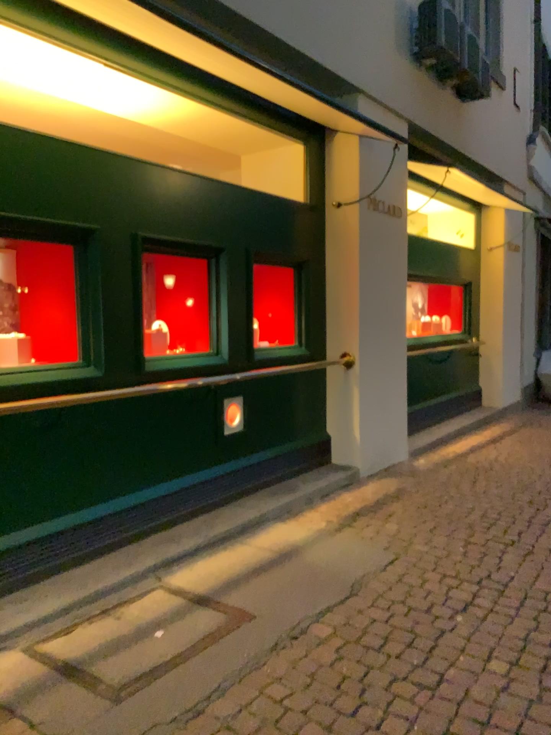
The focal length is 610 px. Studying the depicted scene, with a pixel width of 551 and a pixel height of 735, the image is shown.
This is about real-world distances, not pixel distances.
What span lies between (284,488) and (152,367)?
1.50 metres

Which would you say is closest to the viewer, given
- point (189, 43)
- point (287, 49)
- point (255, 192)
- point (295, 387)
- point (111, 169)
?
point (189, 43)

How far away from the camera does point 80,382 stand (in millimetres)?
3186

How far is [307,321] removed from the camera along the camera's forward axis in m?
4.98

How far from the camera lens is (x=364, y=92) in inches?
189

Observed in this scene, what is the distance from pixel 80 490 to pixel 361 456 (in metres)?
2.41

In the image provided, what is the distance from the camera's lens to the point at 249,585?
2.97 metres

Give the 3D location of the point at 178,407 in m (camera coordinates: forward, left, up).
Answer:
(3.78, 0.59, -0.30)

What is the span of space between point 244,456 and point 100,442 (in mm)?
1327

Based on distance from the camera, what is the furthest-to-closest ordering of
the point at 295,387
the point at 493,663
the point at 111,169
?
the point at 295,387 → the point at 111,169 → the point at 493,663

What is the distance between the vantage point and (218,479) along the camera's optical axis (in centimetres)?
409

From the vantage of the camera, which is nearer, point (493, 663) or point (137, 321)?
point (493, 663)

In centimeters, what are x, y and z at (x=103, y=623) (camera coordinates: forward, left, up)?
(261, 73, -112)

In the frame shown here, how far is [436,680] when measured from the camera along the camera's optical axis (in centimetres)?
230

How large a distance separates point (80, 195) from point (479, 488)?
356cm

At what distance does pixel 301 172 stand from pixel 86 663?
3738mm

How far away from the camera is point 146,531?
3.48 metres

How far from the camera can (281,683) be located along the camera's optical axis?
7.30ft

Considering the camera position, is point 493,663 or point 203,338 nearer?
point 493,663

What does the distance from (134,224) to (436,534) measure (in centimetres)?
257

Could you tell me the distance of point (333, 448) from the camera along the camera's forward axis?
16.3 ft

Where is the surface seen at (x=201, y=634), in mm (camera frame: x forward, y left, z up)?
(2521, 301, -1128)
